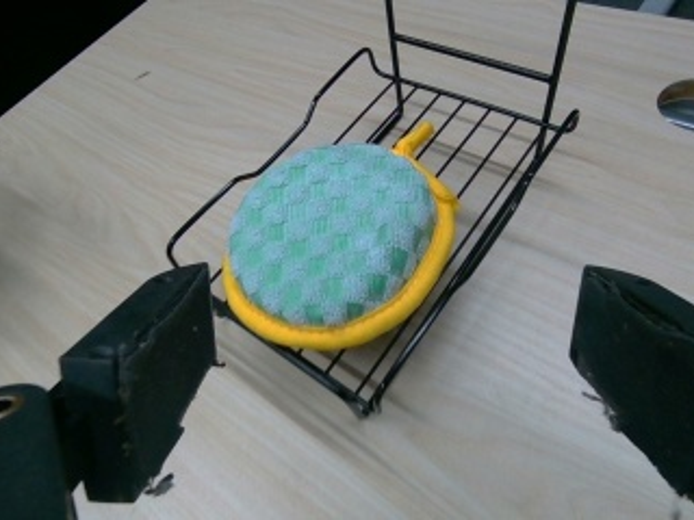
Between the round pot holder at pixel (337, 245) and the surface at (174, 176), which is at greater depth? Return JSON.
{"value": "surface at (174, 176)"}
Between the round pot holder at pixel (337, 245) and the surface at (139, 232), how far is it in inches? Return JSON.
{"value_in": 7.6}
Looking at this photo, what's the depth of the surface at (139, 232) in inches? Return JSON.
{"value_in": 13.6}
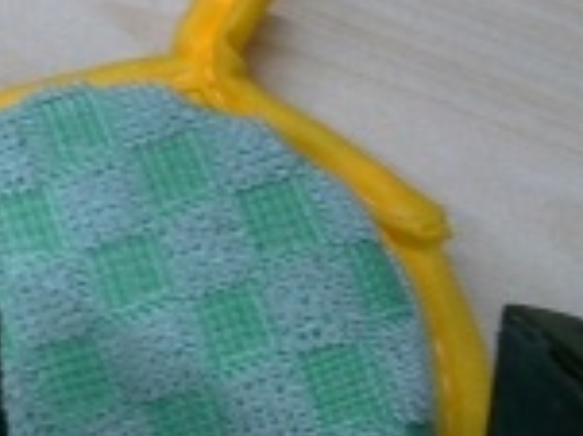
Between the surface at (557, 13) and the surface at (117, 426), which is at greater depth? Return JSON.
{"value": "surface at (557, 13)"}
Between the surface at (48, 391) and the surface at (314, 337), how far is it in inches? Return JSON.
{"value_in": 1.4}
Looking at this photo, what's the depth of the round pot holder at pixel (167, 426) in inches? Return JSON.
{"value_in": 4.2}
